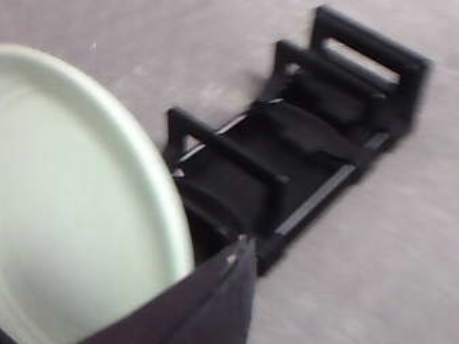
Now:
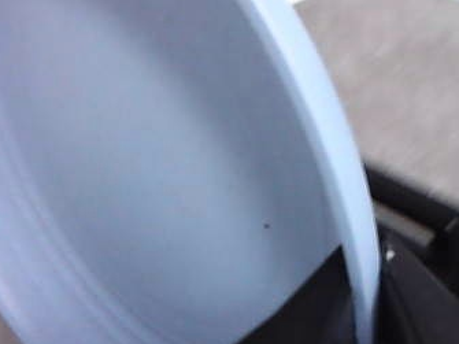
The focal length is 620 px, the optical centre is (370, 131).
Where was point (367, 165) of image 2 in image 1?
[355, 22]
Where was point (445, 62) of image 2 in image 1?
out of view
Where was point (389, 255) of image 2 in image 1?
on the gripper
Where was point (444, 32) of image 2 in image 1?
out of view
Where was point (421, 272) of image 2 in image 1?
on the gripper
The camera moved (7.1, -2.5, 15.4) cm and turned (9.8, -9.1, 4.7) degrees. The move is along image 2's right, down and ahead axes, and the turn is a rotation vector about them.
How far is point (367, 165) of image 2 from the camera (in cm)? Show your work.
Same point in image 1: (355, 22)
Lens distortion: small
Without the rotation = (355, 22) rotated by (-9.8, 9.1, -4.7) degrees = (449, 126)
Shift in x = 449 − 367 = 82 px
Pixels from centre = 449 − 370 = 79 px
Depth = (focal length × move right − pixels from centre × move ahead) ÷ shift = (620 × 7.1 − 79 × 15.4) ÷ 82 = (4402 − 1216.6) ÷ 82 = 3185.4 ÷ 82 = 38.8 cm
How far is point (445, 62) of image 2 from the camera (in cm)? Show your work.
Same point in image 1: out of view, so can't triangulate
Depth by eye ≈ 66.6 cm
